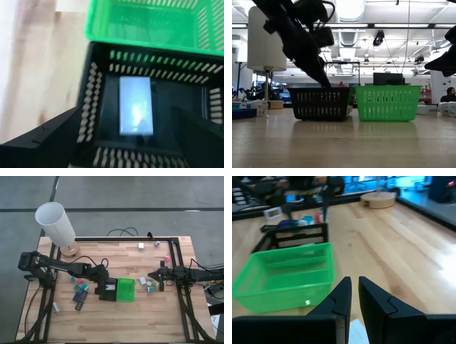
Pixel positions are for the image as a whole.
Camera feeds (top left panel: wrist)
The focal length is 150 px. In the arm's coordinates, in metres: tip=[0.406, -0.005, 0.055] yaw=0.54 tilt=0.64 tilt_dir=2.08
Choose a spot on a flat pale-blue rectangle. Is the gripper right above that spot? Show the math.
Flat pale-blue rectangle: pixel (136, 112)
Going straight down, the gripper lands at: (121, 118)
Offset right in the picture ~ 0.016 m
Offset up in the picture ~ 0.007 m
Picture right, in the arm's axes = (cos(yaw), sin(yaw)) = (cos(0.54), sin(0.54)) = (0.858, 0.514)
Picture up, in the arm's axes = (-sin(yaw), cos(yaw)) = (-0.514, 0.858)
Move = offset right * picture right + offset up * picture up = 0.016 * (0.858, 0.514) + 0.007 * (-0.514, 0.858) = (0.010, 0.014) m
Target = tip + move = (0.406, -0.005) + (0.010, 0.014) = (0.416, 0.009) m
Length of the move = sqrt(0.010**2 + 0.014**2) = 0.017 m
Lined up (within 0.02 m)? 0.017 < 0.02, so yes
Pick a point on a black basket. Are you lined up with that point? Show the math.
Black basket: pixel (86, 101)
Going straight down, the gripper lands at: (121, 118)
Offset right in the picture ~ -0.034 m
Offset up in the picture ~ 0.013 m
Picture right, in the arm's axes = (cos(yaw), sin(yaw)) = (cos(0.54), sin(0.54)) = (0.858, 0.514)
Picture up, in the arm's axes = (-sin(yaw), cos(yaw)) = (-0.514, 0.858)
Move = offset right * picture right + offset up * picture up = -0.034 * (0.858, 0.514) + 0.013 * (-0.514, 0.858) = (-0.036, -0.006) m
Target = tip + move = (0.406, -0.005) + (-0.036, -0.006) = (0.370, -0.011) m
Length of the move = sqrt((-0.036)**2 + (-0.006)**2) = 0.036 m
Lined up (within 0.02 m)? 0.036 >= 0.02, so no
